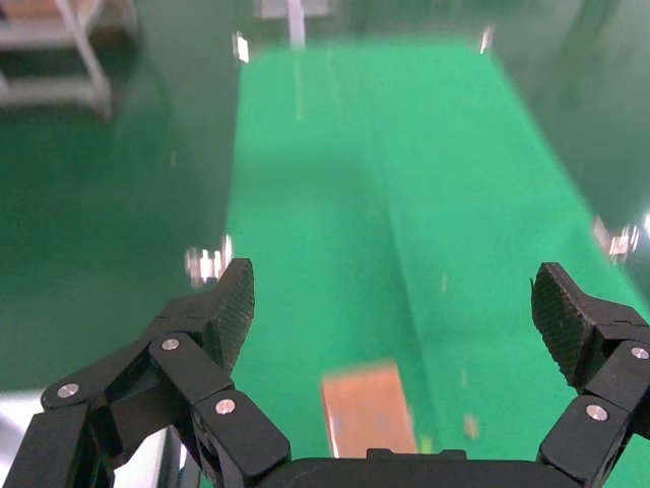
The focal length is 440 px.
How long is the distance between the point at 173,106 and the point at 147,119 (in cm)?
13.0

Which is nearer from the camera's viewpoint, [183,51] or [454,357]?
[454,357]

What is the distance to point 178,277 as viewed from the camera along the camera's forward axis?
1.480m

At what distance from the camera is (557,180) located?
74.6 centimetres

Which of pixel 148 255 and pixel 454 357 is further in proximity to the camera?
pixel 148 255

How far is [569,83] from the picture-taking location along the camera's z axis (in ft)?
6.659

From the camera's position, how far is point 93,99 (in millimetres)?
2038

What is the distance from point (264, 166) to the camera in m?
0.853

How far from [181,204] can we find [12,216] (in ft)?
2.032

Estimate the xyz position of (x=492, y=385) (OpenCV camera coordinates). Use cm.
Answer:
(20.9, 17.7, 53.2)

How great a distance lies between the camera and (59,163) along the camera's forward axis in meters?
1.910

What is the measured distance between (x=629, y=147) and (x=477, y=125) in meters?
1.275

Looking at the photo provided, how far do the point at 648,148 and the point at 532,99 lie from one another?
54.1 cm

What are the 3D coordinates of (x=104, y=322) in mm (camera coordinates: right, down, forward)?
(-661, 238, 1398)

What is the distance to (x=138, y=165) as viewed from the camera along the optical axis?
6.104ft

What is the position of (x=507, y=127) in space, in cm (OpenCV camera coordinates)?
(36.1, -23.0, 84.5)

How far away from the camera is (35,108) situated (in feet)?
7.176

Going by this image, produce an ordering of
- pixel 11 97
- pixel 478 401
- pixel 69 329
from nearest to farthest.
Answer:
pixel 478 401
pixel 69 329
pixel 11 97

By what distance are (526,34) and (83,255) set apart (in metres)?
2.414

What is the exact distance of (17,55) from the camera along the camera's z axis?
2294mm

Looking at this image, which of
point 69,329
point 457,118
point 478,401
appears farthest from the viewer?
point 69,329

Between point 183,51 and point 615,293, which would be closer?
point 615,293

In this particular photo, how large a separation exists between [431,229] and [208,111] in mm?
1629
